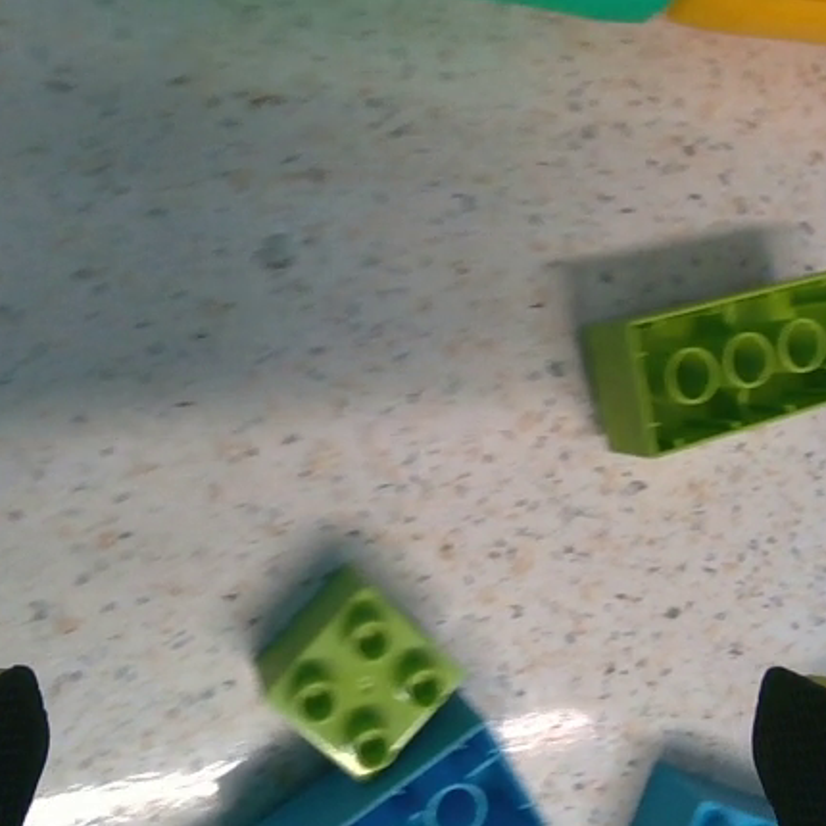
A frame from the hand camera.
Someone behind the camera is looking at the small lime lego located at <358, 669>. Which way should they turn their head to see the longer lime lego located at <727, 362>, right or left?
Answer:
right
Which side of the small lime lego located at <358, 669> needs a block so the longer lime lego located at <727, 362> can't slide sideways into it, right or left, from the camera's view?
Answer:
right
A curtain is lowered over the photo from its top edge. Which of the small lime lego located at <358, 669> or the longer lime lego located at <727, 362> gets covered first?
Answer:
the longer lime lego
